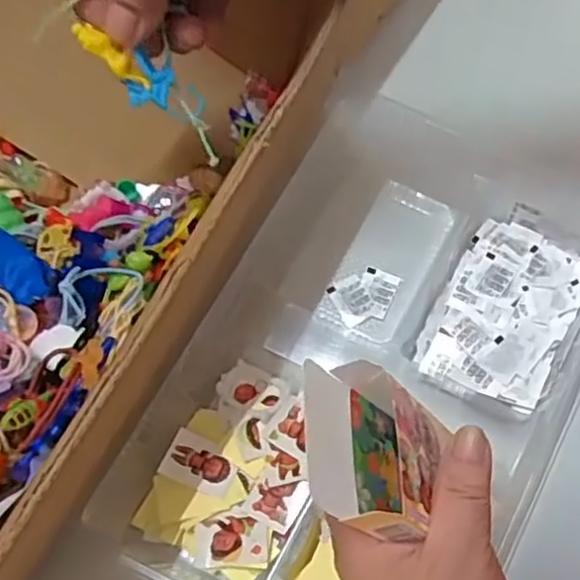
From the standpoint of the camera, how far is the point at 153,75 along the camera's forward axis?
1.176ft

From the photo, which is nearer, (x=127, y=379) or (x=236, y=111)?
(x=127, y=379)

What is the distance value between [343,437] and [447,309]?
0.183m

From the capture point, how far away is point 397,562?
0.800 ft

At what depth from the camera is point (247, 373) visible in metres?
0.417

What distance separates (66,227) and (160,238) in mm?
53

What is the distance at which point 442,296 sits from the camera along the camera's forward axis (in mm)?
423

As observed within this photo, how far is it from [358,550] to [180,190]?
0.278 meters

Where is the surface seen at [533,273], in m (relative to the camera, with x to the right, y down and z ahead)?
(0.156, -0.010, 0.420)

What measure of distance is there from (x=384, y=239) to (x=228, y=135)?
12.5 cm

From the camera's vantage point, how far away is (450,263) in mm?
430

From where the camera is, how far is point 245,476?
0.380 meters

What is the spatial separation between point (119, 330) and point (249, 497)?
0.115m

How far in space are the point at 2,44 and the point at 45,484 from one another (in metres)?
0.341

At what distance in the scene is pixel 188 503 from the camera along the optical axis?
374mm

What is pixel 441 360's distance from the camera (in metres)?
0.407

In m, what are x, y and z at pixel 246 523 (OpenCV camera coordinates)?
(-0.024, 0.131, 0.365)

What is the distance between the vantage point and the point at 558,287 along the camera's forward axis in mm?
416

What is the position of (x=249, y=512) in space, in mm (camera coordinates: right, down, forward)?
(-23, 125, 368)
